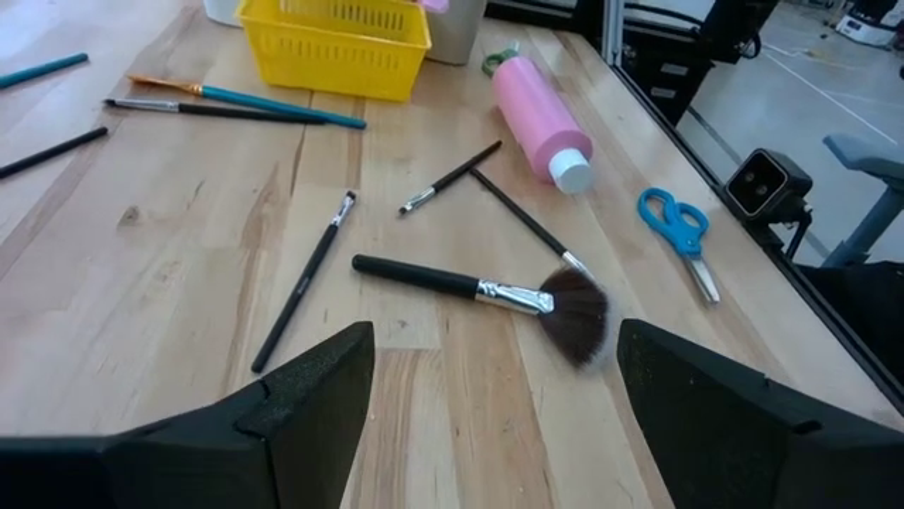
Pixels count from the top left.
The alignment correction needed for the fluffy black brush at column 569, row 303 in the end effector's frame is 5 cm to the right and 6 cm down.
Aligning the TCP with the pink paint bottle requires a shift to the right.
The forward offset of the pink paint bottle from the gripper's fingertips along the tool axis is 25 cm.
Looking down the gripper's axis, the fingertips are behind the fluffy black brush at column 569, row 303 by 14 cm.
